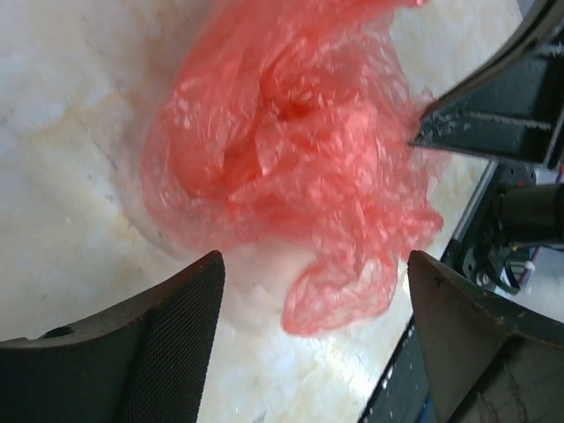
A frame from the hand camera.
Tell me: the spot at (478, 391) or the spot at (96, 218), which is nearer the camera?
spot at (478, 391)
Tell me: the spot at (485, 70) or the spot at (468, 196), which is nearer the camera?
spot at (485, 70)
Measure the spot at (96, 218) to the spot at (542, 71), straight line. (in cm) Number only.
23.2
